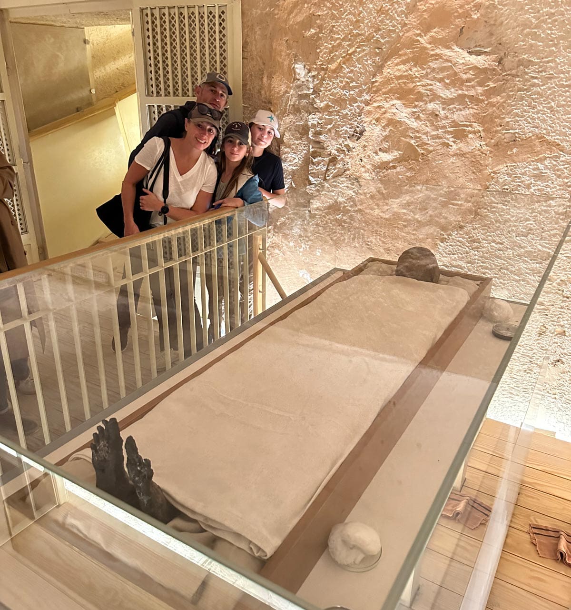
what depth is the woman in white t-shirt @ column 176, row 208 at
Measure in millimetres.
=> 3988 mm
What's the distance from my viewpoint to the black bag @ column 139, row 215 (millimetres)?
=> 4160 mm
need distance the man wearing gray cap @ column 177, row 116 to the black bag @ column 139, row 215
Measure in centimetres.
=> 60.7 cm
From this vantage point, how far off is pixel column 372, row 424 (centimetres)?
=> 257.8 cm
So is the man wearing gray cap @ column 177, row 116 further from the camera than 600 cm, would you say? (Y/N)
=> N
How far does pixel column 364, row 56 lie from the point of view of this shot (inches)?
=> 175.2 in
